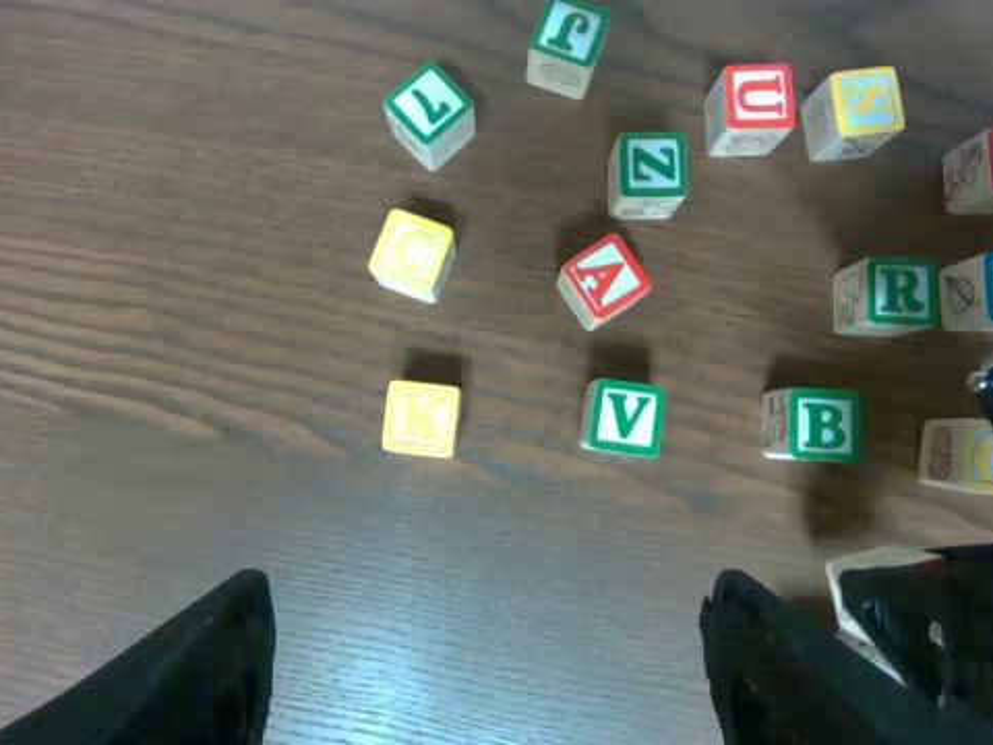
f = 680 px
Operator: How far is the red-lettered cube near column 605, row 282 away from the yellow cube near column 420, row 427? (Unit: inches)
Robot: It comes to 3.9 in.
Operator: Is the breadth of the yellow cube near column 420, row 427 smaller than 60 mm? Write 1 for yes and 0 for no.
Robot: 1
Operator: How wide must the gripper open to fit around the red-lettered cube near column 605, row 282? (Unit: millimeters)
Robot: About 34 mm.
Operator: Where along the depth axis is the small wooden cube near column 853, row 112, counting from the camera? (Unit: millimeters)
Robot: About 295 mm.
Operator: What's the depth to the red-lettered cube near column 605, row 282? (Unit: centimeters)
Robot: The red-lettered cube near column 605, row 282 sits about 28.9 cm away.
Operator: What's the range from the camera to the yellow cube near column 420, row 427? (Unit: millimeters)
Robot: 284 mm from the camera.
